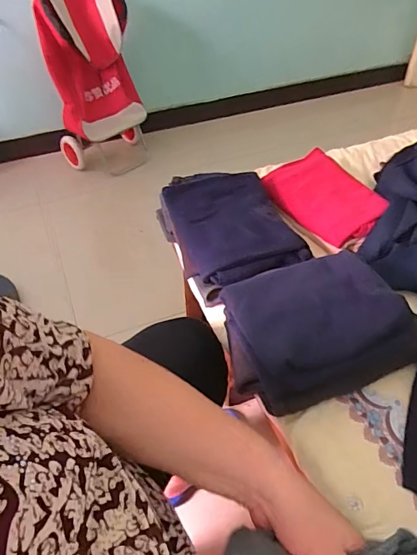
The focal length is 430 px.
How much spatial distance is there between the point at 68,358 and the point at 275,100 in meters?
2.27

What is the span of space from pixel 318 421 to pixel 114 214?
5.619 feet

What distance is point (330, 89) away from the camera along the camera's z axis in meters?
2.43

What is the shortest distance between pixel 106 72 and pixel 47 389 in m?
1.68

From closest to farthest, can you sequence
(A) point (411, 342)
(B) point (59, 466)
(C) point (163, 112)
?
1. (B) point (59, 466)
2. (A) point (411, 342)
3. (C) point (163, 112)

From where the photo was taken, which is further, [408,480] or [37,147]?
[37,147]

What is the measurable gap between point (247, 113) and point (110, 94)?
0.82 m

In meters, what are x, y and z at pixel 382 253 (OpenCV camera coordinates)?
(0.321, -0.045, 0.809)

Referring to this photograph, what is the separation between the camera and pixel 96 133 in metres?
1.74

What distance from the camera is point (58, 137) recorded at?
1.87m

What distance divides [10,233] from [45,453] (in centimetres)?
202.0

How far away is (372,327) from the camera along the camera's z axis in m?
0.59

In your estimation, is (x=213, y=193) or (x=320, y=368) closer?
(x=320, y=368)

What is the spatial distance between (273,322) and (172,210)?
1.105 feet

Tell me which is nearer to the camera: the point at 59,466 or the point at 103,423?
the point at 59,466

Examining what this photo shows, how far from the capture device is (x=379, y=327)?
58.6 cm

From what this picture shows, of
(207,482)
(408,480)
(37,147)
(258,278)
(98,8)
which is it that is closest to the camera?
(207,482)

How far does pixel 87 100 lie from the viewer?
176.1cm

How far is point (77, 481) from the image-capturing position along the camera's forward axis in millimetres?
286

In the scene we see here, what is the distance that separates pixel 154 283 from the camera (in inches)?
90.18

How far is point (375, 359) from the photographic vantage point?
0.59 m

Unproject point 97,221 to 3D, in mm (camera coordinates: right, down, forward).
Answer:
(-551, -278, 2122)

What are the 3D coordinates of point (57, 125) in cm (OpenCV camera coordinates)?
(-73.8, -74.2, 207.8)
